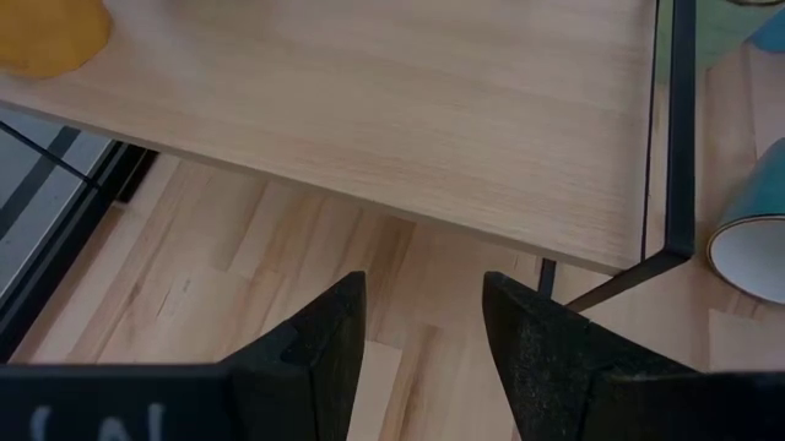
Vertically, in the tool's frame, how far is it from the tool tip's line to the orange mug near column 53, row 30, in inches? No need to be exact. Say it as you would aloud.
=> three inches up
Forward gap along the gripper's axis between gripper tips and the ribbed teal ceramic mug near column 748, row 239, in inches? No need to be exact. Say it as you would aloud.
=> seven inches
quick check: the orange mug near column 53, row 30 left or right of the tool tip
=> left
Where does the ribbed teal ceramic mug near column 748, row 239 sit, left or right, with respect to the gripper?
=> right
